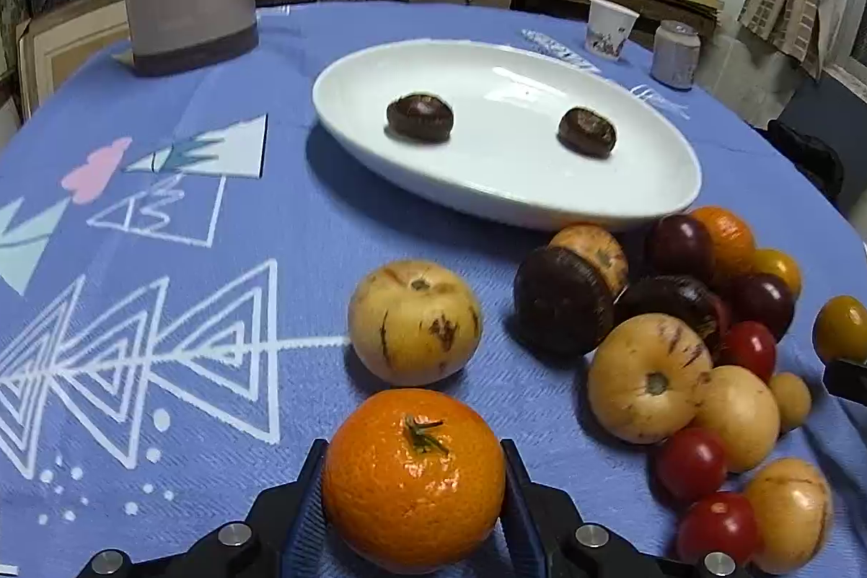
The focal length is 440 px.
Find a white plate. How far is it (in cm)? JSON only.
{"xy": [503, 164], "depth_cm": 24.9}
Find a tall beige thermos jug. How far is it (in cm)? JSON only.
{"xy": [203, 27], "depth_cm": 34.3}
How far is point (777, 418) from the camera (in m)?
0.131
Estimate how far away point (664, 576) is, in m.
0.068
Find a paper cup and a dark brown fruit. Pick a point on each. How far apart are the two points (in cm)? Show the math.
Paper cup: pixel (612, 21), depth ≈ 44.6 cm
Dark brown fruit: pixel (563, 307), depth ≈ 15.0 cm
Gap across the image ≈ 47.2 cm
Depth gap = 44.6 − 15.0 = 29.6 cm
Straight-line distance = √(gap across the image² + depth gap²) = √(47.2² + 29.6²) = 55.7 cm
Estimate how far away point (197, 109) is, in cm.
29.7
